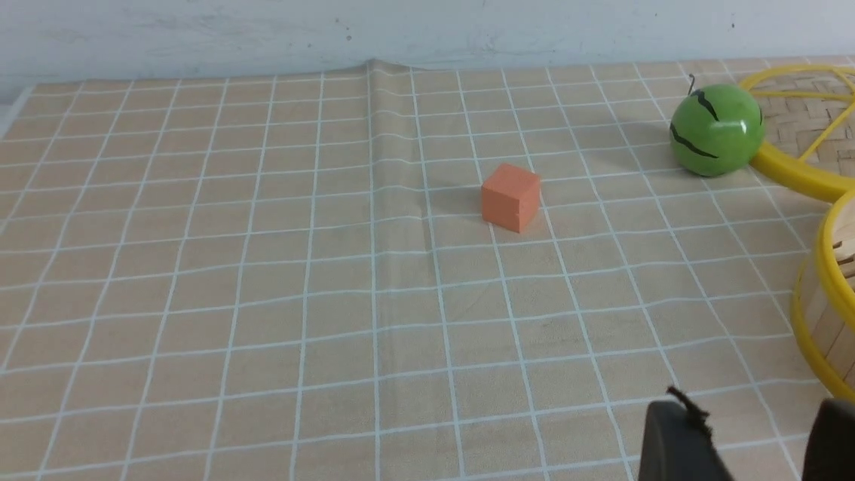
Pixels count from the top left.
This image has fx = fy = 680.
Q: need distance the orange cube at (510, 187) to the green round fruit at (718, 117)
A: 7.2 inches
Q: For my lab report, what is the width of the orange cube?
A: 1.9 inches
